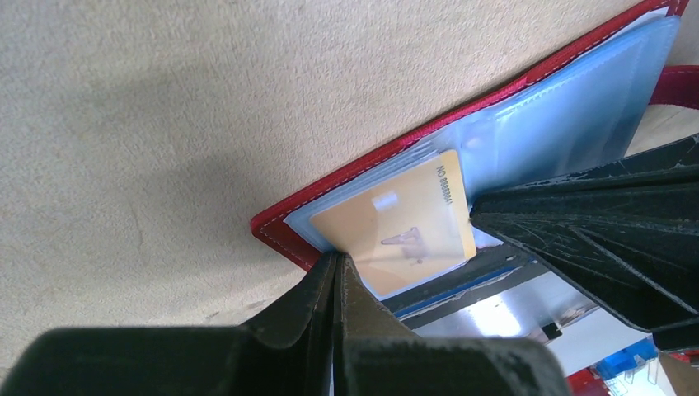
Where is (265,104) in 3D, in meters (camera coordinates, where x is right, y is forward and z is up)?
(-0.022, 0.086, 0.024)

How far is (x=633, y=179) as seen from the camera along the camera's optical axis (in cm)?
11.7

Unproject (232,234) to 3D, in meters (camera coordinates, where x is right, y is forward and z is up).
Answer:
(-0.042, 0.121, -0.011)

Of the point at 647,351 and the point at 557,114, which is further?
the point at 647,351

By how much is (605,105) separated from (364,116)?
0.320ft

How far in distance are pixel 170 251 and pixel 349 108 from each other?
7.4 cm

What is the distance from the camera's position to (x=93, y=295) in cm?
11.7

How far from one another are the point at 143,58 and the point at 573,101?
0.131m

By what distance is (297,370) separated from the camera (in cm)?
4.8

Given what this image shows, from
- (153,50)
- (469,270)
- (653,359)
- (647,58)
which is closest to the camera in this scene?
(153,50)

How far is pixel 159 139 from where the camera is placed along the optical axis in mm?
83

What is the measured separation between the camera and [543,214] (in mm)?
129

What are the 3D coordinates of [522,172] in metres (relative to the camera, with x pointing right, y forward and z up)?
(0.069, 0.146, 0.012)

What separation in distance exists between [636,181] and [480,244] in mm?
83

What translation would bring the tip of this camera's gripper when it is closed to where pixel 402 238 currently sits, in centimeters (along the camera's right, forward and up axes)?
(2.8, 0.2, 0.8)

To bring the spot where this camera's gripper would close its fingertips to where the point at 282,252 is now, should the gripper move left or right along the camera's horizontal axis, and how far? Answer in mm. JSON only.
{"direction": "left", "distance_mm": 20}

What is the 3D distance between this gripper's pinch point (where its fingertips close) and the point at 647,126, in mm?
173

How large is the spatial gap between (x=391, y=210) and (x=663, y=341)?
114 mm

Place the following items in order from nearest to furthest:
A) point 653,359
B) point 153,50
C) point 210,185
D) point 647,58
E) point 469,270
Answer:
point 153,50 → point 210,185 → point 647,58 → point 469,270 → point 653,359

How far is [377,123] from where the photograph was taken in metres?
0.106

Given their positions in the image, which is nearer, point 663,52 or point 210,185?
point 210,185

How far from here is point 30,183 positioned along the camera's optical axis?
3.10 inches

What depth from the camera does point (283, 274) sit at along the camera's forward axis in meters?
0.156

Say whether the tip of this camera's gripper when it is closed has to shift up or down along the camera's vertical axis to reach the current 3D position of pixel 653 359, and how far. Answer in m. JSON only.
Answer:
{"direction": "down", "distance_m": 0.957}

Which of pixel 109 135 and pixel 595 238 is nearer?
pixel 109 135

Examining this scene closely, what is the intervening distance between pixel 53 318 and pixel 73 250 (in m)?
0.040

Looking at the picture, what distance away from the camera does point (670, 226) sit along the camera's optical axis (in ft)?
0.343
